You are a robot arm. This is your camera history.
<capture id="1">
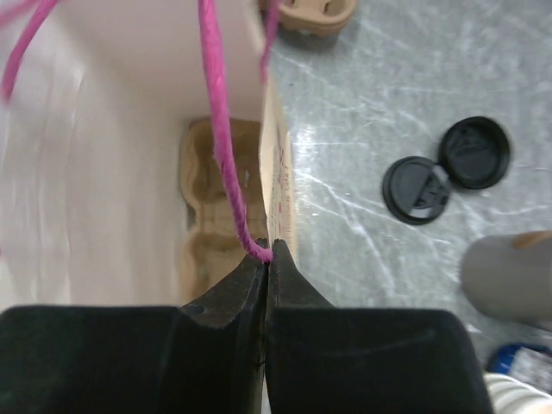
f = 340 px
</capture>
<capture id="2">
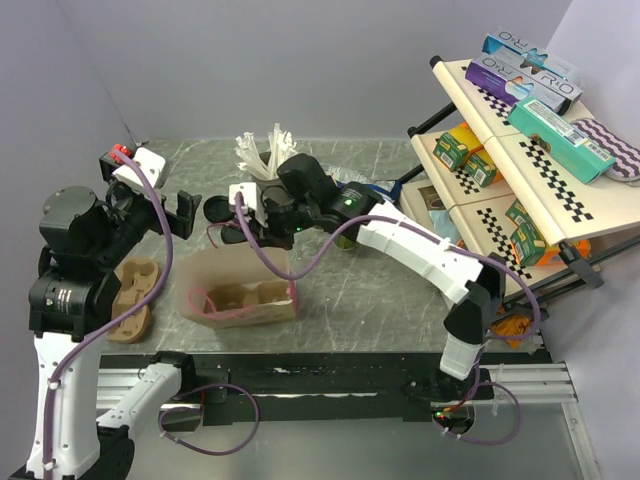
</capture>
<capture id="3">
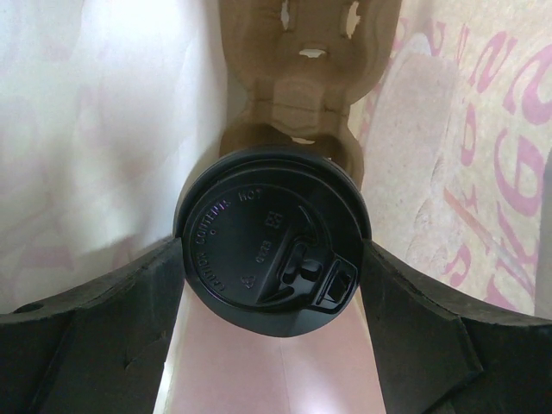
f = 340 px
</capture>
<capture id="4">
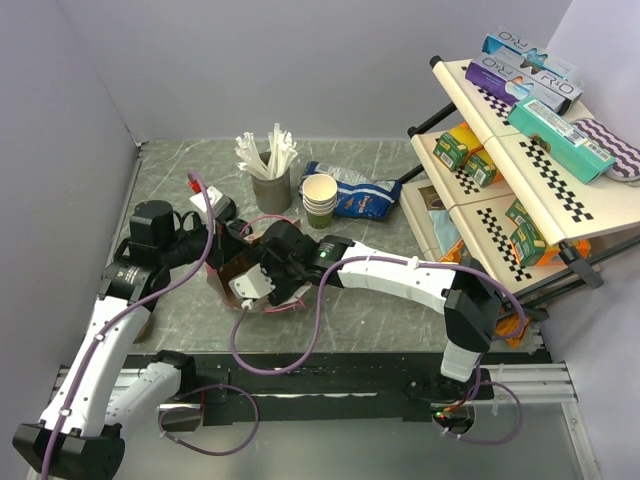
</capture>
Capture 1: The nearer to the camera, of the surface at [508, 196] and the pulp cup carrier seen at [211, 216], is the pulp cup carrier seen at [211, 216].
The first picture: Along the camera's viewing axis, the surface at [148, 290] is 306 mm out.
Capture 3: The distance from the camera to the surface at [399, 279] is 104 mm.
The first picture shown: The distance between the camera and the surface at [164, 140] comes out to 328 mm.
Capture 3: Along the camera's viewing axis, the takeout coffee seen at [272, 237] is 142 mm out.
